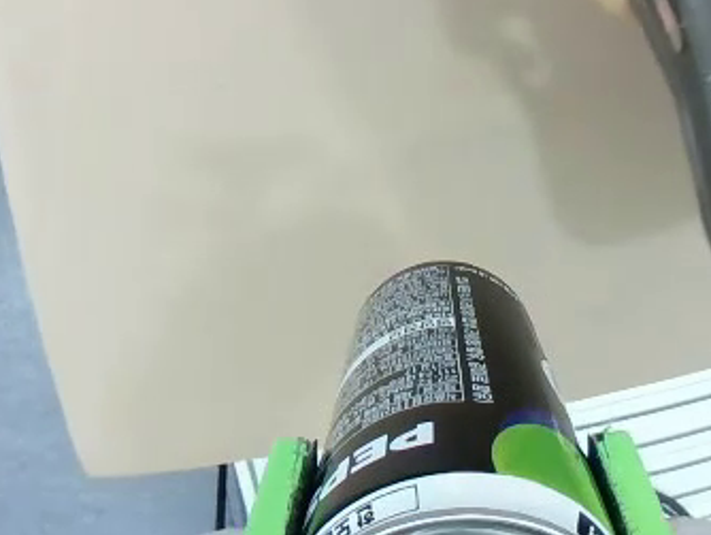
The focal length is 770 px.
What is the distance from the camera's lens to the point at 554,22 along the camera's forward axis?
457 millimetres

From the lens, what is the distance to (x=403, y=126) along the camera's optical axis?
47.8 cm

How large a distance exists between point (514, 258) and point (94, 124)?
29.4 centimetres

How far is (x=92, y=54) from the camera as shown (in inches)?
19.40

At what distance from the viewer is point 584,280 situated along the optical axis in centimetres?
48.1

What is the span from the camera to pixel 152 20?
0.484 meters

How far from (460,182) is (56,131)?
279 millimetres

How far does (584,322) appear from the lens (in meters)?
0.485

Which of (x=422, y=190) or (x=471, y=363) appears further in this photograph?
(x=422, y=190)

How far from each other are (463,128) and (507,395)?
35.8 centimetres

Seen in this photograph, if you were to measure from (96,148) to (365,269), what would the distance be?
201mm

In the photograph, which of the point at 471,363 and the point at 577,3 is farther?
the point at 577,3

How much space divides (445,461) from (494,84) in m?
0.389

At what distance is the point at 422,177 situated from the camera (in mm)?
482

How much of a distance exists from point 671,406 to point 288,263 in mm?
373

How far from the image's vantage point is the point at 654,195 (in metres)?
0.468

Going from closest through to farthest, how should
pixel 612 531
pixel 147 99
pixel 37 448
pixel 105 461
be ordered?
pixel 612 531, pixel 147 99, pixel 105 461, pixel 37 448

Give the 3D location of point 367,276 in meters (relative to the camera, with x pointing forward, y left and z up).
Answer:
(0.495, -0.008, -0.006)

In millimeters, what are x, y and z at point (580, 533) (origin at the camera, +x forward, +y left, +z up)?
(101, -31, -37)

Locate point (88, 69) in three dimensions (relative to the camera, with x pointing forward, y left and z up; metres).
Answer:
(0.495, 0.183, 0.135)

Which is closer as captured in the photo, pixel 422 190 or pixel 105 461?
pixel 422 190

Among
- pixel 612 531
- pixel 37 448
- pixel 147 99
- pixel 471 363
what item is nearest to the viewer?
pixel 612 531

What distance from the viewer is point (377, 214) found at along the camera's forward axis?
48.9 centimetres
